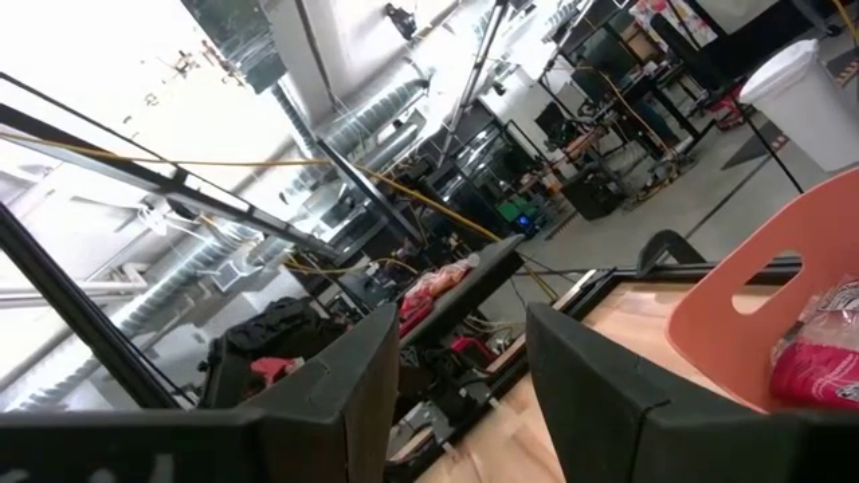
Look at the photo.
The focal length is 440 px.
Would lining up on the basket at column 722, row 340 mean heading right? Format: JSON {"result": true}
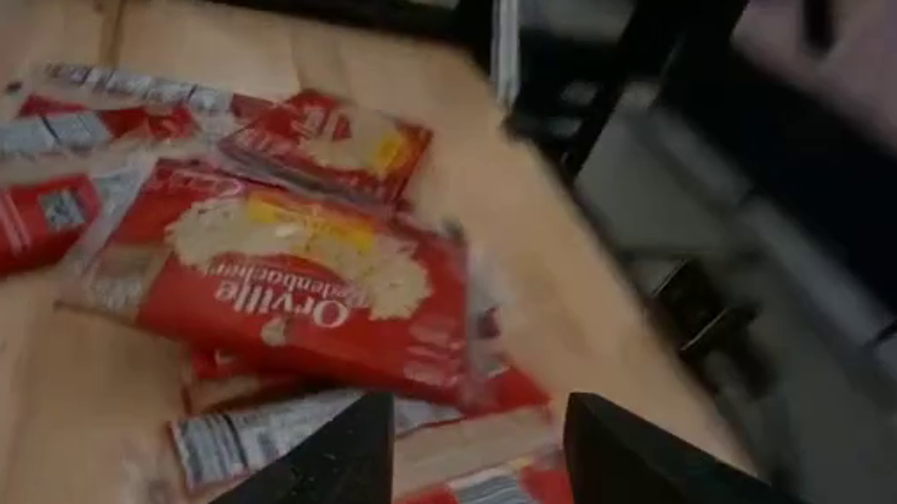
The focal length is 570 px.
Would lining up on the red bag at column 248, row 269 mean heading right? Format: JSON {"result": false}
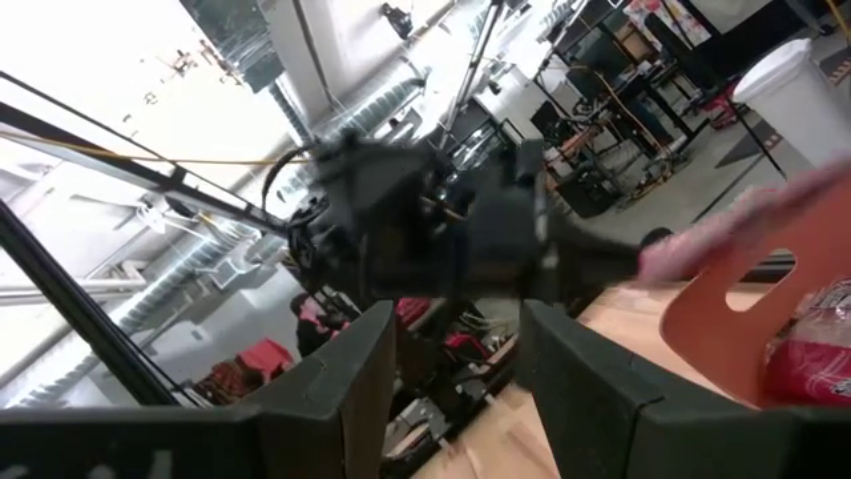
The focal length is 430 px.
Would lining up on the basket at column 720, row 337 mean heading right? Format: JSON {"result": true}
